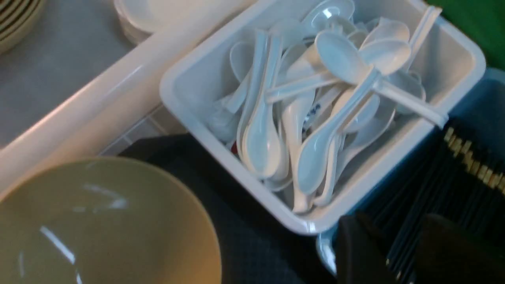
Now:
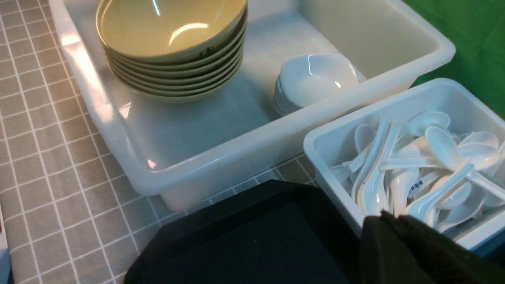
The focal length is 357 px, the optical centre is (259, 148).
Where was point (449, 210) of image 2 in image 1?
[356, 132]
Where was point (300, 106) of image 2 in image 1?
[148, 32]
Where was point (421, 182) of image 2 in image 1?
[319, 105]
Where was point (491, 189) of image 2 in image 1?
[401, 100]
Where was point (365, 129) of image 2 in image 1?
[243, 48]
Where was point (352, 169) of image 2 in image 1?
[232, 110]
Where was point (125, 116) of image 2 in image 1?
out of view
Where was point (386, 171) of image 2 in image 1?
[273, 103]
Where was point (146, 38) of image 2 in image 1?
out of view
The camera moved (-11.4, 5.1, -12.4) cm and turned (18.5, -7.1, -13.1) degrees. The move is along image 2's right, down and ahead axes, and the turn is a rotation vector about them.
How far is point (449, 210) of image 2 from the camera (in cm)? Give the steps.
Match in image 1: (356, 132)
Lens distortion: small
With the camera's turn undone = (356, 132) rotated by (-18.5, 7.1, 13.1) degrees = (399, 282)
Disparity in y = 282 - 210 = 72 px
Pixels from centre = 282 - 148 = 134 px
Depth = (focal length * move down - pixels from centre * move ahead) / disparity = (357 * 5.1 - 134 * (-12.4)) / 72 = (1820.7 - (-1661.6)) / 72 = 3482.3 / 72 = 48.4 cm
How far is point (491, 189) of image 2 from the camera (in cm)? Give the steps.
Match in image 1: (401, 100)
Lens distortion: small
With the camera's turn undone = (401, 100) rotated by (-18.5, 7.1, 13.1) degrees = (454, 258)
Disparity in y = 258 - 189 = 69 px
Pixels from centre = 258 - 148 = 110 px
Depth = (focal length * move down - pixels from centre * move ahead) / disparity = (357 * 5.1 - 110 * (-12.4)) / 69 = (1820.7 - (-1364)) / 69 = 3184.7 / 69 = 46.2 cm
